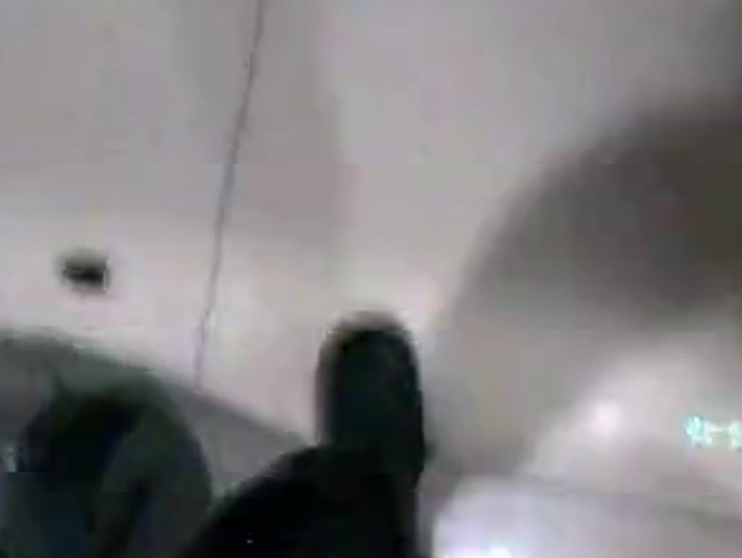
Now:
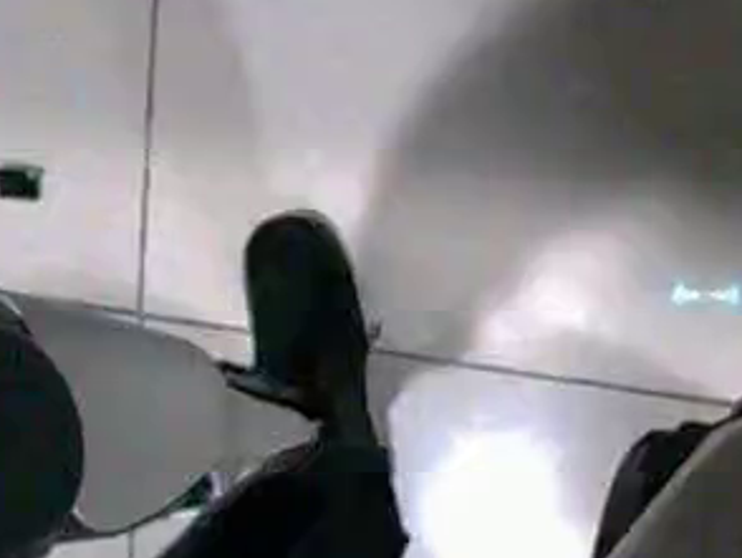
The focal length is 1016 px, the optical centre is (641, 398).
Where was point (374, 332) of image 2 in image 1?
[433, 442]
